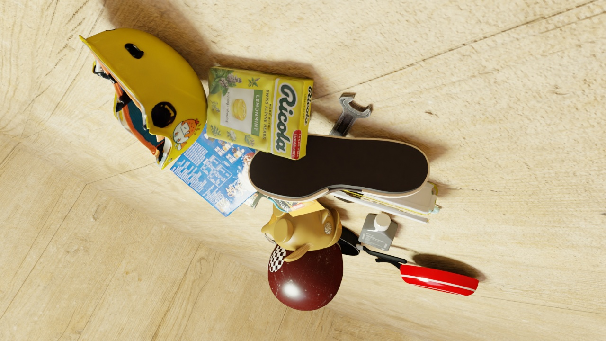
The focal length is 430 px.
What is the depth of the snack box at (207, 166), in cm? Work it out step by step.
Edge pixels: (194, 141), (254, 193)
Real size ~ 15.4 cm
Size in the image = sqrt((254 - 194)**2 + (193 - 141)**2) = 79 px
Depth = focal length * real size / size in the image = 430 * 15.4 / 79 = 83.8 cm
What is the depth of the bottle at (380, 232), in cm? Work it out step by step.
Edge pixels: (385, 213), (373, 247)
Real size ~ 8.9 cm
Size in the image = sqrt((385 - 373)**2 + (247 - 213)**2) = 36 px
Depth = focal length * real size / size in the image = 430 * 8.9 / 36 = 106.3 cm
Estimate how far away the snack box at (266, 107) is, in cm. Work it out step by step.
Edge pixels: (207, 105), (309, 120)
Real size ~ 16.3 cm
Size in the image = sqrt((309 - 207)**2 + (120 - 105)**2) = 103 px
Depth = focal length * real size / size in the image = 430 * 16.3 / 103 = 68.0 cm
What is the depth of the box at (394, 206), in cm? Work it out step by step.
Edge pixels: (331, 194), (435, 185)
Real size ~ 19.8 cm
Size in the image = sqrt((435 - 331)**2 + (194 - 185)**2) = 104 px
Depth = focal length * real size / size in the image = 430 * 19.8 / 104 = 81.9 cm
